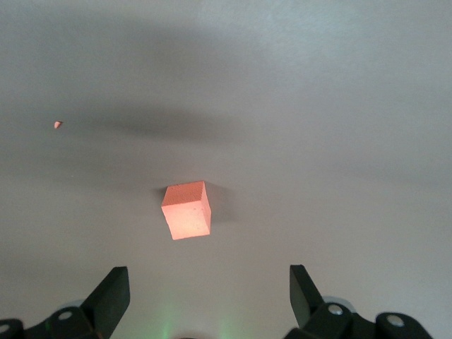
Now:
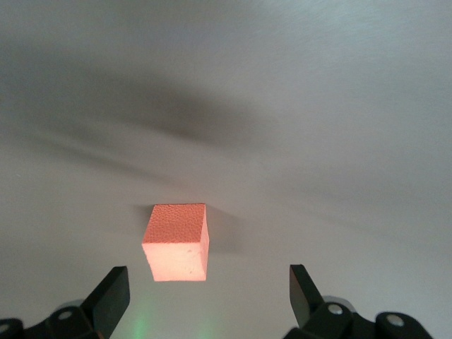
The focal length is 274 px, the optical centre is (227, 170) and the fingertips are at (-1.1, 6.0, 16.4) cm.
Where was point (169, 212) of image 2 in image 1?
[178, 188]
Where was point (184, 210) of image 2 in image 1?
[189, 185]
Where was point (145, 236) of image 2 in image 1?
[163, 203]
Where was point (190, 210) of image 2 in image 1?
[193, 185]
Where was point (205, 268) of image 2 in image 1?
[208, 224]
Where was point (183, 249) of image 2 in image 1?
[190, 208]
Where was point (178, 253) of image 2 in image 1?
[187, 212]
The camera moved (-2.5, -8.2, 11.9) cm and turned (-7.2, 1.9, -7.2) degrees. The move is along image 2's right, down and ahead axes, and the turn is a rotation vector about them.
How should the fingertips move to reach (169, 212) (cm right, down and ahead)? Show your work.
Same point in image 1: (178, 188)
Lens distortion: small
With the camera's turn undone = (178, 188) rotated by (7.2, -1.9, 7.2) degrees = (169, 147)
Disparity in y = 147 - 212 = -65 px
Pixels from centre = 147 - 170 = -23 px
Depth = (focal length * move down - pixels from centre * move ahead) / disparity = (274 * (-8.2) - (-23) * 11.9) / (-65) = (-2246.8 - (-273.7)) / (-65) = -1973.1 / (-65) = 30.4 cm
Right of the camera = (x - centre x) * depth / focal length = (169 - 227) * 30.4 / 274 = -6.4 cm
Down from the camera = (y - centre y) * depth / focal length = (212 - 170) * 30.4 / 274 = 4.7 cm
From the fingertips = (right, down, depth) - fingertips = (-6.4, 4.7, 30.4) - (-1.1, 6.0, 16.4) = (-5.3, -1.3, 14.0) cm
Is that point where the fingertips would close? no
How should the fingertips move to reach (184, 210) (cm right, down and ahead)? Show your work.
Same point in image 1: (189, 185)
Lens distortion: small
With the camera's turn undone = (189, 185) rotated by (7.2, -1.9, 7.2) degrees = (180, 145)
Disparity in y = 145 - 210 = -65 px
Pixels from centre = 145 - 170 = -25 px
Depth = (focal length * move down - pixels from centre * move ahead) / disparity = (274 * (-8.2) - (-25) * 11.9) / (-65) = (-2246.8 - (-297.5)) / (-65) = -1949.3 / (-65) = 30.0 cm
Right of the camera = (x - centre x) * depth / focal length = (184 - 227) * 30.0 / 274 = -4.7 cm
Down from the camera = (y - centre y) * depth / focal length = (210 - 170) * 30.0 / 274 = 4.4 cm
From the fingertips = (right, down, depth) - fingertips = (-4.7, 4.4, 30.0) - (-1.1, 6.0, 16.4) = (-3.6, -1.6, 13.6) cm
Is that point where the fingertips would close? no
